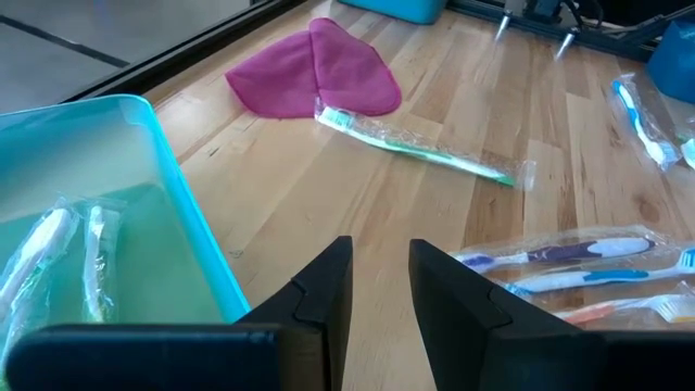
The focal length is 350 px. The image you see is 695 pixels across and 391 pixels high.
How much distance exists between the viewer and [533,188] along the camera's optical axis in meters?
0.314

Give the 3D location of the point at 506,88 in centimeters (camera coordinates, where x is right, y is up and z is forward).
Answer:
(20.0, 14.0, 44.6)

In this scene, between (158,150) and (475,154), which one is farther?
(475,154)

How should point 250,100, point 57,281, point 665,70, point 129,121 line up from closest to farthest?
point 57,281 < point 129,121 < point 250,100 < point 665,70

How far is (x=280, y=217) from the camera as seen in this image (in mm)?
254

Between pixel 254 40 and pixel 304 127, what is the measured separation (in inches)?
7.49

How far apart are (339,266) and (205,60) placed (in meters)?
0.391

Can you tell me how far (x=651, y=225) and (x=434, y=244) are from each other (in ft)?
0.668

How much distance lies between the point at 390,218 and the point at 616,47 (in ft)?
1.910

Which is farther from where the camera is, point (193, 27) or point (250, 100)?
point (193, 27)

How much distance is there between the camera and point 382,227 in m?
0.260

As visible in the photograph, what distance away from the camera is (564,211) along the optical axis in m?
0.298

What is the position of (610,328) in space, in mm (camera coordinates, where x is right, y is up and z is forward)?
(168, -84, 223)

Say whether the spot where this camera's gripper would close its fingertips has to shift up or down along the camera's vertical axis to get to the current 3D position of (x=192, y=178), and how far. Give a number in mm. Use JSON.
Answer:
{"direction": "up", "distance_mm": 34}

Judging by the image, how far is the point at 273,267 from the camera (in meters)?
0.226

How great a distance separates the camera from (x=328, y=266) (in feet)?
0.277

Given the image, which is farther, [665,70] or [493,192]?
[665,70]

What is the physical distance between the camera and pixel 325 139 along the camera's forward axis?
324 mm

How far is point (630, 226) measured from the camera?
294 mm

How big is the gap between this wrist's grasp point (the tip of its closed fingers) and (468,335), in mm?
46

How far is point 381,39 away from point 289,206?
0.345m

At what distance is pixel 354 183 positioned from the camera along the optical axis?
0.951 ft

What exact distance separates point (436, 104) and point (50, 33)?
288.2 cm

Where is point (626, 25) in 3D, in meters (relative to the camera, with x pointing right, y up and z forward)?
(0.492, 0.307, 0.618)

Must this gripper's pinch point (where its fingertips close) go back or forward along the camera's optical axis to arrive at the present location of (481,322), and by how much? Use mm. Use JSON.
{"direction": "back", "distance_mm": 49}

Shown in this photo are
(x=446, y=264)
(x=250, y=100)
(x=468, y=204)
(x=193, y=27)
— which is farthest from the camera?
(x=193, y=27)

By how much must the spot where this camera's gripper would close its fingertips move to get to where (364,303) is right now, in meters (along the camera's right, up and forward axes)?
(-0.001, -0.046, 0.107)
